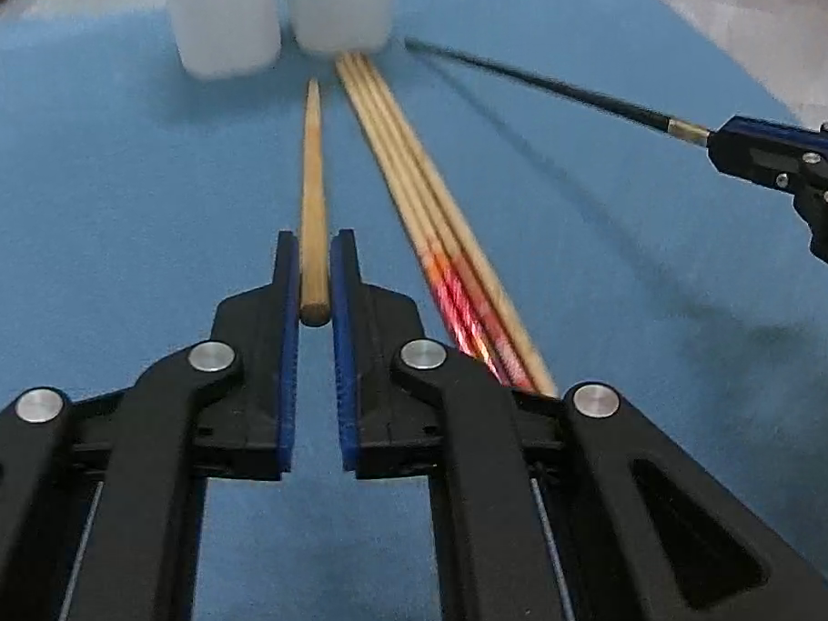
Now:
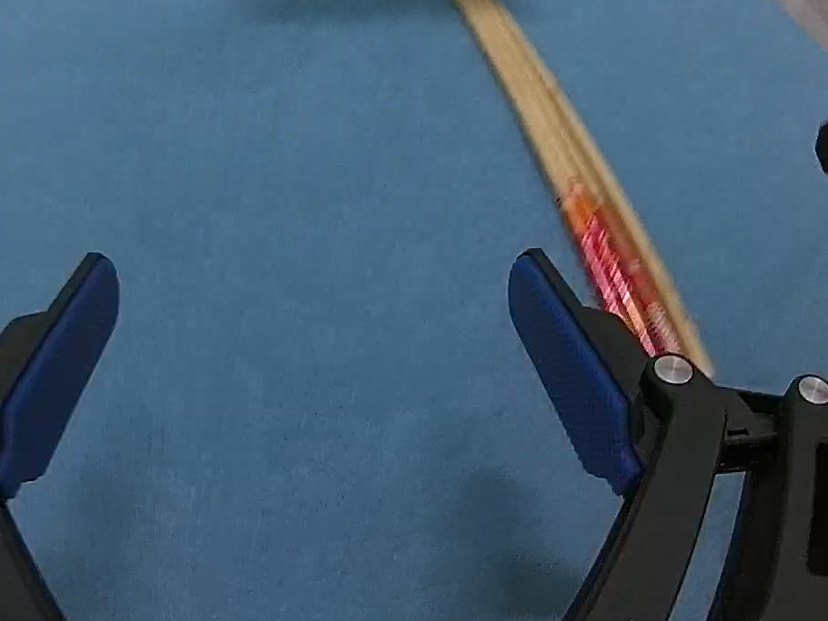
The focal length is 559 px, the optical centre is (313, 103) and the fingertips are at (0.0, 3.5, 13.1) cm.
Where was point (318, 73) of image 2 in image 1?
[219, 165]
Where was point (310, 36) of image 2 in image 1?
[213, 131]
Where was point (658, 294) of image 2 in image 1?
[505, 330]
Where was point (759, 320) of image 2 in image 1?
[610, 341]
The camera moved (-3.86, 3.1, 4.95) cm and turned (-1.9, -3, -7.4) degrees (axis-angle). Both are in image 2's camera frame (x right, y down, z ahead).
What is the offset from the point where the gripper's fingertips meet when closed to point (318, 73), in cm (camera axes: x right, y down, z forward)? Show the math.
Same point in image 1: (219, 165)
Lens distortion: small
Without the rotation = (219, 165) rotated by (1.9, 3, 7.4) degrees = (243, 135)
Parallax in x = 243 - 318 = -75 px
Pixels from centre = 243 - 313 = -70 px
Depth = (focal length * move right - pixels from centre * move ahead) / parallax = (559 * (-3.86) - (-70) * 4.95) / (-75) = (-2157.74 - (-346.5)) / (-75) = -1811.24 / (-75) = 24.1 cm
Right of the camera = (x - centre x) * depth / focal length = (318 - 313) * 24.1 / 559 = 0.2 cm
Down from the camera = (y - centre y) * depth / focal length = (73 - 103) * 24.1 / 559 = -1.3 cm
From the fingertips = (right, down, depth) - fingertips = (0.2, -1.3, 24.1) - (0.0, 3.5, 13.1) = (0.2, -4.8, 11.0) cm
Is that point where the fingertips would close? no
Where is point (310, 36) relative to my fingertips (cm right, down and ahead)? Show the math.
Same point in image 1: (213, 131)
Lens distortion: small
Without the rotation = (213, 131) rotated by (1.9, 3, 7.4) degrees = (241, 101)
Parallax in x = 241 - 310 = -69 px
Pixels from centre = 241 - 313 = -72 px
Depth = (focal length * move right - pixels from centre * move ahead) / parallax = (559 * (-3.86) - (-72) * 4.95) / (-69) = (-2157.74 - (-356.4)) / (-69) = -1801.34 / (-69) = 26.1 cm
Right of the camera = (x - centre x) * depth / focal length = (310 - 313) * 26.1 / 559 = -0.1 cm
Down from the camera = (y - centre y) * depth / focal length = (36 - 103) * 26.1 / 559 = -3.1 cm
From the fingertips = (right, down, depth) - fingertips = (-0.1, -3.1, 26.1) - (0.0, 3.5, 13.1) = (-0.1, -6.6, 13.0) cm
Is that point where the fingertips would close? no
